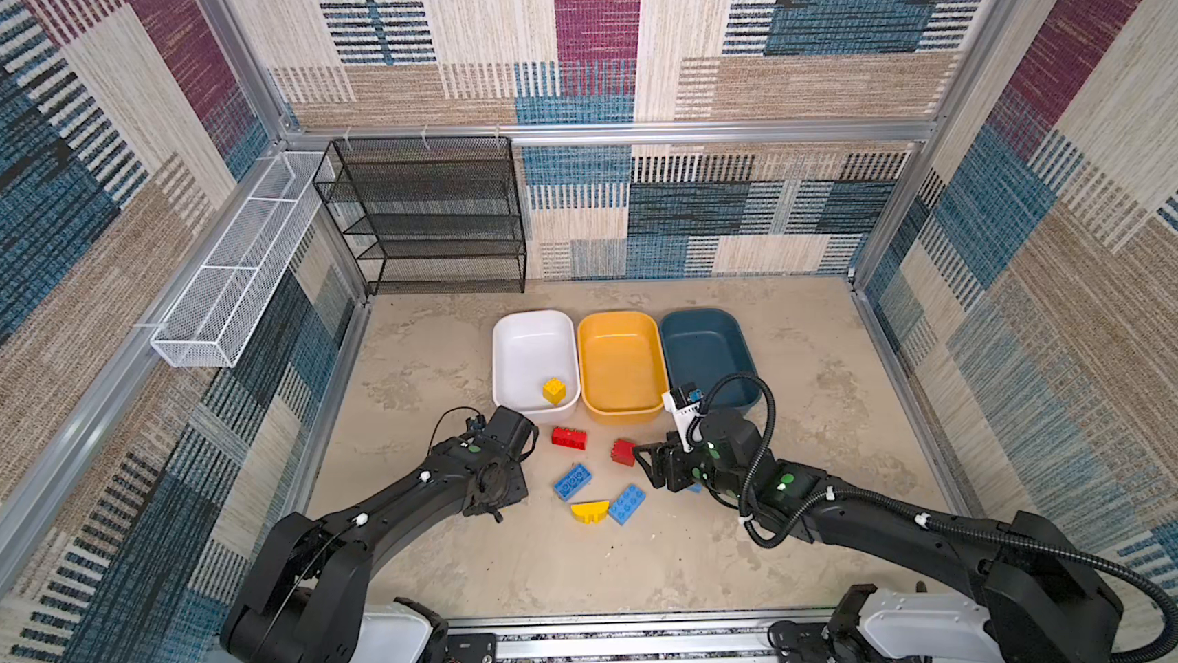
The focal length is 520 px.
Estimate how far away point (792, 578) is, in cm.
82.5
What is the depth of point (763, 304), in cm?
119.9
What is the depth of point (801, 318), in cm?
115.3
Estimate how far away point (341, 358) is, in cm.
116.6
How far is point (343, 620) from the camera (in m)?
0.424
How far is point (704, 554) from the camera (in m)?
0.849
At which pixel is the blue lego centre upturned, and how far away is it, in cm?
(574, 480), 90.8 cm
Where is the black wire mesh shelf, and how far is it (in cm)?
(417, 214), 112.2 cm
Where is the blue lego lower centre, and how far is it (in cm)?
(630, 500), 88.7 cm
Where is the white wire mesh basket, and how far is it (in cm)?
(289, 194), 91.2 cm
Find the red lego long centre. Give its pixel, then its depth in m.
(560, 436), 0.962 m
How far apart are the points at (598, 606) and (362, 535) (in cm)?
45.7
